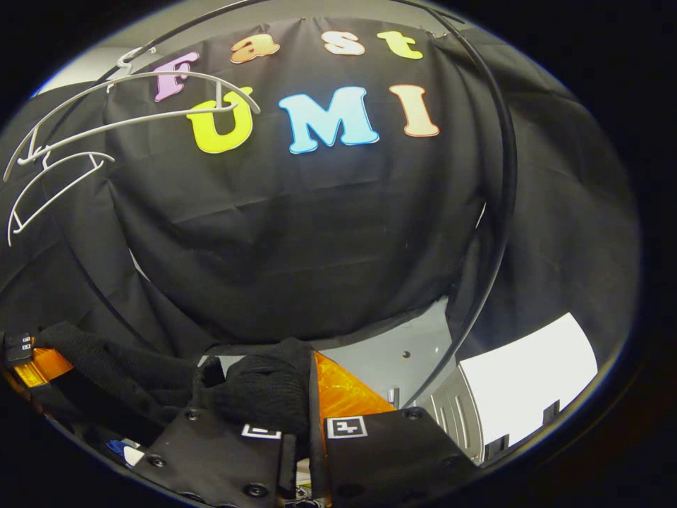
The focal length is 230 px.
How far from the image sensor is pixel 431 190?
2.921 ft

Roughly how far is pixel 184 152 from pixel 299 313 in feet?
3.286

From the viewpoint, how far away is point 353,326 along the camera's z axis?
3.784 ft

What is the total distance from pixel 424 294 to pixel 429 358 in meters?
0.407

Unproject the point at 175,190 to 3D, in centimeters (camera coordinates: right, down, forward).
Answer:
(-67.1, -31.8, 73.3)

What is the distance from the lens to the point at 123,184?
24.95 inches

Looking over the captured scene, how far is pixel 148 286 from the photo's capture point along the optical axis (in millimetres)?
751

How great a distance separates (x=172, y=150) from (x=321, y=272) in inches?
36.81

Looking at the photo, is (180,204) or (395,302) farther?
(395,302)

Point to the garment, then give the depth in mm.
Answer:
(265,388), 80 mm

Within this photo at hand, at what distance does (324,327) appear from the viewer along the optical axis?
110.2 centimetres

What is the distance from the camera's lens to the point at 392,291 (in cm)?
113.4

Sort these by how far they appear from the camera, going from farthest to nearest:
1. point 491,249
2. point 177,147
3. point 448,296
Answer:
point 448,296 > point 491,249 > point 177,147

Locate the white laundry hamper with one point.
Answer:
(527,374)

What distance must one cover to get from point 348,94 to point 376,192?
497 millimetres

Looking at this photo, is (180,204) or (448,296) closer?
(180,204)

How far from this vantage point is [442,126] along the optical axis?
0.744 m

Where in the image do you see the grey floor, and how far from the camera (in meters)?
(393, 352), 1.044 meters

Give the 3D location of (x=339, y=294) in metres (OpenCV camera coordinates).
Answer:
(0.008, 0.215, 1.045)

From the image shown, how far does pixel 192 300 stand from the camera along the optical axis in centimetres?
85.4
